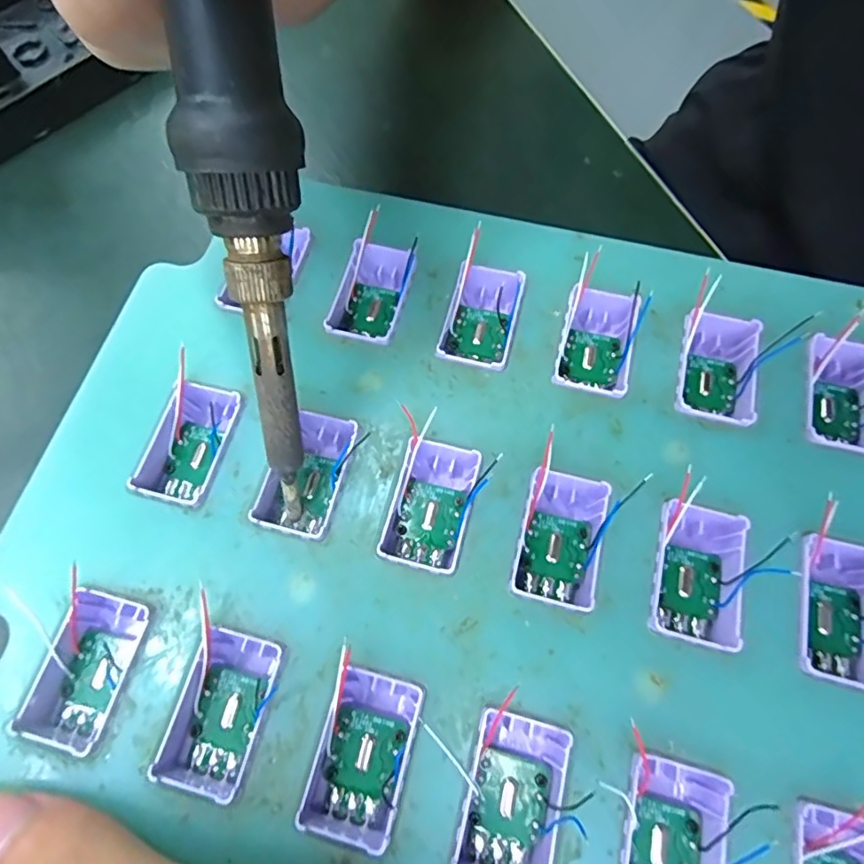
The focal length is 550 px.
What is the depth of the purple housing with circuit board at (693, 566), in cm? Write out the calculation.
Edge pixels: (709, 508), (692, 643)
Physical size ≈ 3.2 cm
Size in the image = √((709 - 692)² + (643 - 508)²) = 136 px
Distance = focal length · physical size / size in the image = 550 · 3.2 / 136 = 12.9 cm
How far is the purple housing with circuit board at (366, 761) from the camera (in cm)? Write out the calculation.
Edge pixels: (390, 676), (338, 842)
Physical size ≈ 3.8 cm
Size in the image = √((390 - 338)² + (842 - 676)²) = 174 px
Distance = focal length · physical size / size in the image = 550 · 3.8 / 174 = 12.0 cm
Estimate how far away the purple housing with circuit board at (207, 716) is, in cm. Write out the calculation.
Edge pixels: (249, 635), (188, 793)
Physical size ≈ 3.8 cm
Size in the image = √((249 - 188)² + (793 - 635)²) = 169 px
Distance = focal length · physical size / size in the image = 550 · 3.8 / 169 = 12.4 cm
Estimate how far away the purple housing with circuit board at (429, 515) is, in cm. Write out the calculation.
Edge pixels: (449, 444), (415, 567)
Physical size ≈ 3.2 cm
Size in the image = √((449 - 415)² + (567 - 444)²) = 128 px
Distance = focal length · physical size / size in the image = 550 · 3.2 / 128 = 13.8 cm
